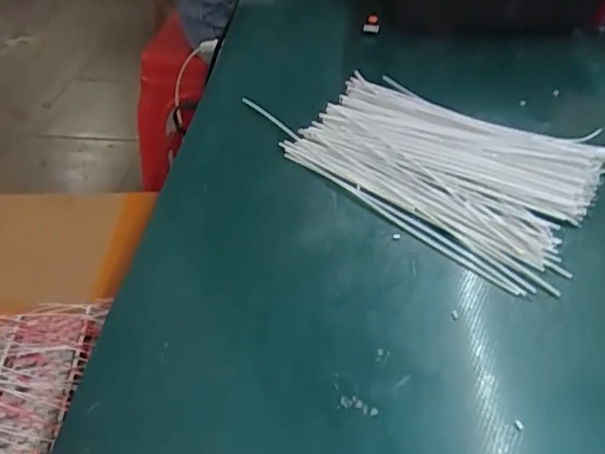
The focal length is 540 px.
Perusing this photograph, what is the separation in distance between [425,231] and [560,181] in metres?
0.07

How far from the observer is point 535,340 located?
216mm

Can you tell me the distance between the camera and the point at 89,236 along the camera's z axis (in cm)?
68.1

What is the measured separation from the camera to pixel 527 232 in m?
0.26

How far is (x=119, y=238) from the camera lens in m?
0.67

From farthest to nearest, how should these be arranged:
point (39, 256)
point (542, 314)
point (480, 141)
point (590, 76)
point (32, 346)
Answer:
point (39, 256), point (32, 346), point (590, 76), point (480, 141), point (542, 314)

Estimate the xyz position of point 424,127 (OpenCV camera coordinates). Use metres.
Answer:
(0.070, -0.057, 0.315)

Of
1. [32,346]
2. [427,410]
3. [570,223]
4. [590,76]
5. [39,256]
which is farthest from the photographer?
[39,256]

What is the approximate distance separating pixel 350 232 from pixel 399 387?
0.08 meters

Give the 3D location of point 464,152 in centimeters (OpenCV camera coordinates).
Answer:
(8.7, -4.0, 29.7)

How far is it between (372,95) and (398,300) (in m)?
0.16

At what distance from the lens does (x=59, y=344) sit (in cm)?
55.2

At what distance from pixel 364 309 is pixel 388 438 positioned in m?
0.05

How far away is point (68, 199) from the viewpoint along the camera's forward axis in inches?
28.53

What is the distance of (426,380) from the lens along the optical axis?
0.656 feet

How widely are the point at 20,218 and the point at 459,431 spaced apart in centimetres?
68.5

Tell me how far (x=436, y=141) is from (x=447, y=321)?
0.403 feet

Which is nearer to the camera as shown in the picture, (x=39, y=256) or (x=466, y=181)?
(x=466, y=181)

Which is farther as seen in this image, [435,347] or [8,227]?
[8,227]

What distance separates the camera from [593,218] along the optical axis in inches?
10.57

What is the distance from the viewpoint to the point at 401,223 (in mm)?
266

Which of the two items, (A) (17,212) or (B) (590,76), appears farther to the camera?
(A) (17,212)

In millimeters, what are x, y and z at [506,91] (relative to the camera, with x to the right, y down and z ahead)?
(180, -119, 490)
